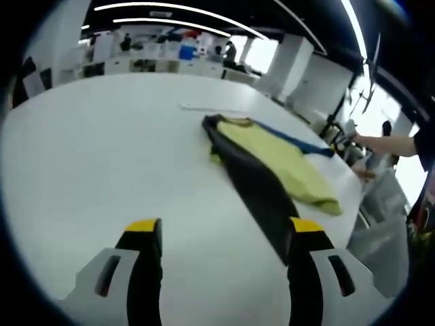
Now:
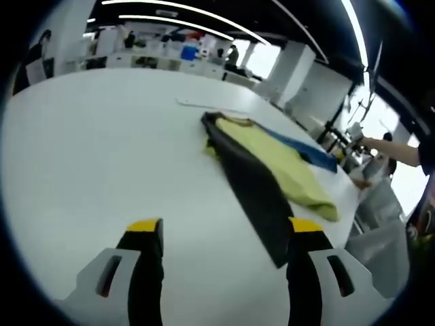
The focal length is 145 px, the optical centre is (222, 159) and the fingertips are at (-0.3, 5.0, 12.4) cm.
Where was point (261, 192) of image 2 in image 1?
[264, 193]
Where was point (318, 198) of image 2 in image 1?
[321, 195]
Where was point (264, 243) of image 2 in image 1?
[268, 242]
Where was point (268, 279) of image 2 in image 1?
[272, 279]
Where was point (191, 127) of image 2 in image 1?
[192, 131]
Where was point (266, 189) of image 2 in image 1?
[269, 190]
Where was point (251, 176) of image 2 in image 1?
[254, 178]
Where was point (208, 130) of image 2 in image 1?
[210, 134]
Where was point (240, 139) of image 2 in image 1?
[241, 141]
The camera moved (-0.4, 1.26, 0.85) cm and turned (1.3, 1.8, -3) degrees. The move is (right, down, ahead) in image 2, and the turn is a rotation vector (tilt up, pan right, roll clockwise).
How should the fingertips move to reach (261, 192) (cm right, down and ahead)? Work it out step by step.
In image 1: (264, 193)
Lens distortion: small
With the camera's turn undone = (264, 193) rotated by (-1.3, -1.8, 3) degrees = (257, 198)
Disparity in y = 198 - 192 = 6 px, too small to triangulate
Estimated depth ≈ 23.7 cm
Right of the camera ≈ 6.6 cm
Down from the camera ≈ 5.6 cm
From the fingertips = (right, down, depth) - fingertips = (6.6, 5.6, 23.7) - (-0.3, 5.0, 12.4) = (6.9, 0.6, 11.3) cm
Is that point where the fingertips would close? no
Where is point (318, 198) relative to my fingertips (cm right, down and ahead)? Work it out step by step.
In image 1: (321, 195)
Lens distortion: too large to triangulate
Estimated depth ≈ 27.0 cm
Right of the camera ≈ 21.9 cm
Down from the camera ≈ 8.9 cm
From the fingertips = (right, down, depth) - fingertips = (21.9, 8.9, 27.0) - (-0.3, 5.0, 12.4) = (22.2, 3.9, 14.6) cm
Is that point where the fingertips would close? no
